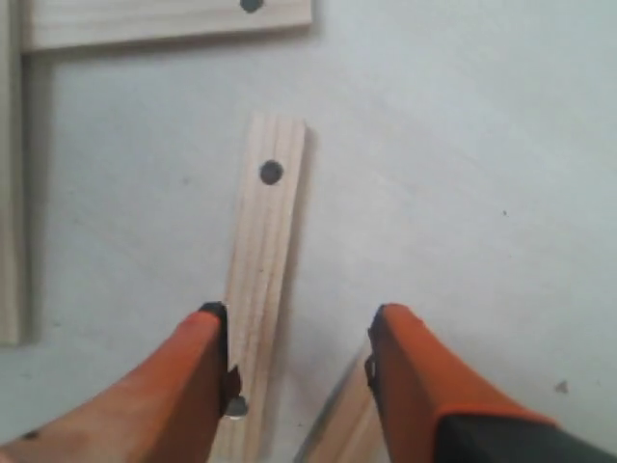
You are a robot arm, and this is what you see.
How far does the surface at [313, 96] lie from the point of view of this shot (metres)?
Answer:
About 0.152 m from the camera.
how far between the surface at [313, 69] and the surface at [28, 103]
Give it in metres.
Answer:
Looks like 0.086 m.
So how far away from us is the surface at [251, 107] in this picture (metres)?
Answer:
0.150 m, roughly.
